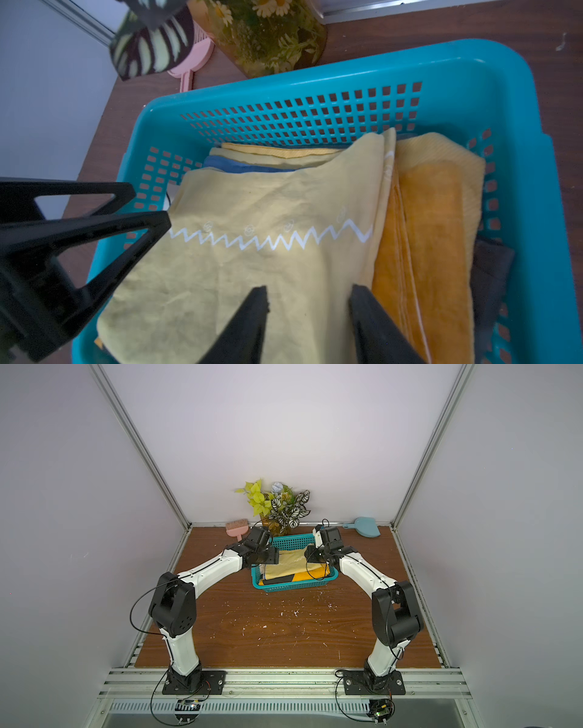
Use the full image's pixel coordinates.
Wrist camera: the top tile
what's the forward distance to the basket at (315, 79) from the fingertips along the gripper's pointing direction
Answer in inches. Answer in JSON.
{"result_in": 4.4}

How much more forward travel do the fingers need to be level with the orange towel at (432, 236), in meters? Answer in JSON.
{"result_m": 0.039}

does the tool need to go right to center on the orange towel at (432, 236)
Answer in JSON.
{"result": true}

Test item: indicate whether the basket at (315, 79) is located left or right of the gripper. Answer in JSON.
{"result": "right"}

